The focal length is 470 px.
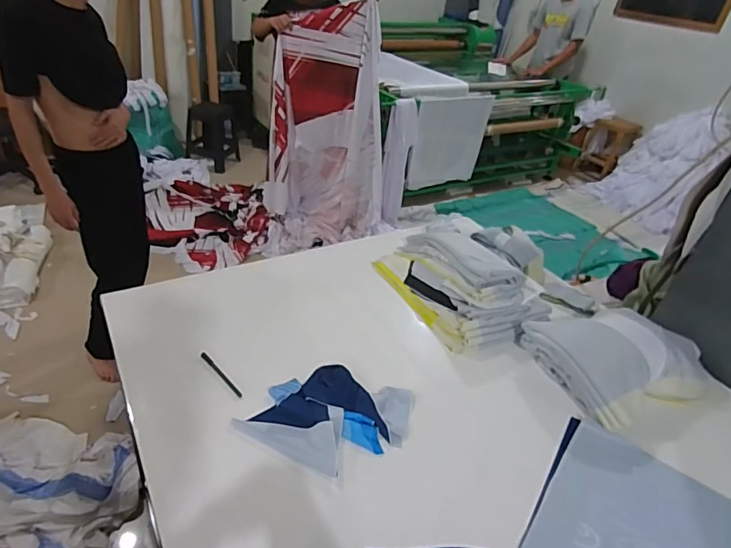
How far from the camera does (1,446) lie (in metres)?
1.596

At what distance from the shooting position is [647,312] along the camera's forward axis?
55.31 inches

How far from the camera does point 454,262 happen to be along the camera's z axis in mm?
1252

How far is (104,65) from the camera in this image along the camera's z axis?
1.580 metres

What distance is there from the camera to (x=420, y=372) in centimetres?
106.5

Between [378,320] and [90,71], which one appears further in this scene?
[90,71]

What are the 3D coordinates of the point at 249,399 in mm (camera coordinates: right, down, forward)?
(-233, 251, 914)

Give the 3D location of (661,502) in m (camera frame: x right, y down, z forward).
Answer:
(0.508, 0.396, 0.878)

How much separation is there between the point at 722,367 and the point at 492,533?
2.525 ft

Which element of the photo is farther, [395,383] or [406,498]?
[395,383]

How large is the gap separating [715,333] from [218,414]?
44.88 inches

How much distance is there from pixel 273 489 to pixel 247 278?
0.615 metres

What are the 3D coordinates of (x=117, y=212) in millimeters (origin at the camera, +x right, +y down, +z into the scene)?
(-1004, -250, 1794)

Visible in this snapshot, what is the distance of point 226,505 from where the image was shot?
2.406 feet

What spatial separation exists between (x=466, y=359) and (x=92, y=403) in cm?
158.2

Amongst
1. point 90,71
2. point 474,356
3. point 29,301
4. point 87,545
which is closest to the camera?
point 474,356

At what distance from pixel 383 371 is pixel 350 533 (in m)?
0.375

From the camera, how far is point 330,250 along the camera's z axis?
4.642ft

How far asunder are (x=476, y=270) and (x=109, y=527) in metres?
1.403

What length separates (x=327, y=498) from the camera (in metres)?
0.770

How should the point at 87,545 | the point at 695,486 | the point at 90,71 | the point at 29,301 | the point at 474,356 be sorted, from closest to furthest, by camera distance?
1. the point at 695,486
2. the point at 474,356
3. the point at 87,545
4. the point at 90,71
5. the point at 29,301

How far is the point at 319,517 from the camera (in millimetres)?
745

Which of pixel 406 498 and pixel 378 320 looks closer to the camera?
pixel 406 498
